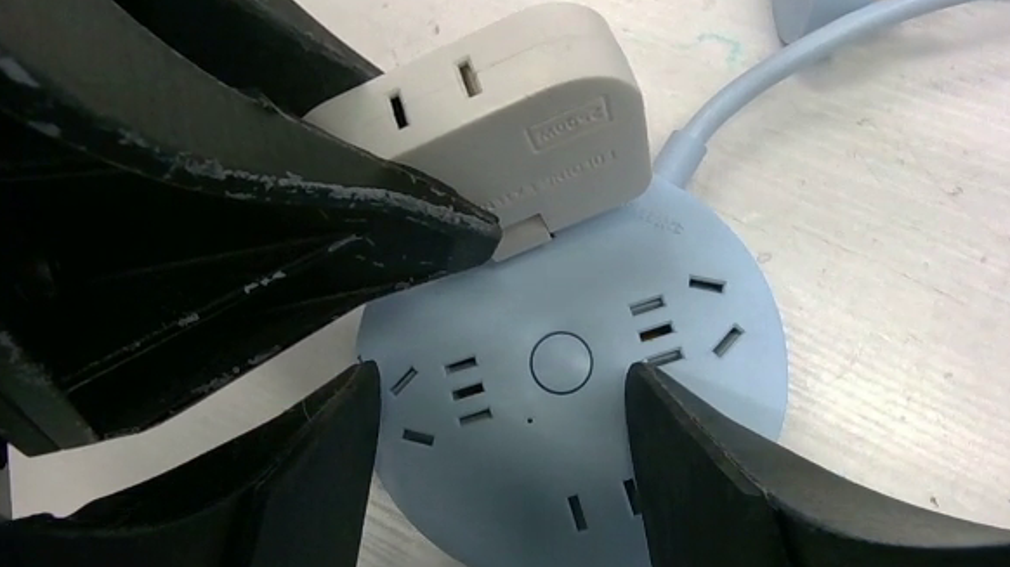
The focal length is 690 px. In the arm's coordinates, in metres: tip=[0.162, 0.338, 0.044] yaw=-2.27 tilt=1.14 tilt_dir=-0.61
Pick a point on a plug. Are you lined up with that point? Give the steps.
Plug: pixel (523, 115)
Going straight down, the gripper lands at: (508, 386)
Gap right in the picture: about 0.013 m
Gap up in the picture: about 0.037 m
Picture right, in the arm's axes = (cos(yaw), sin(yaw)) = (cos(-2.27), sin(-2.27)) = (-0.644, -0.765)
Picture up, in the arm's axes = (-sin(yaw), cos(yaw)) = (0.765, -0.644)
Move = gap right * picture right + gap up * picture up = 0.013 * (-0.644, -0.765) + 0.037 * (0.765, -0.644) = (0.020, -0.034) m
Target = tip + move = (0.162, 0.338) + (0.020, -0.034) = (0.182, 0.304) m
Distance to move = sqrt(0.020^2 + (-0.034)^2) = 0.039 m
Lined up (within 0.02 m)? 0.039 >= 0.02, so no
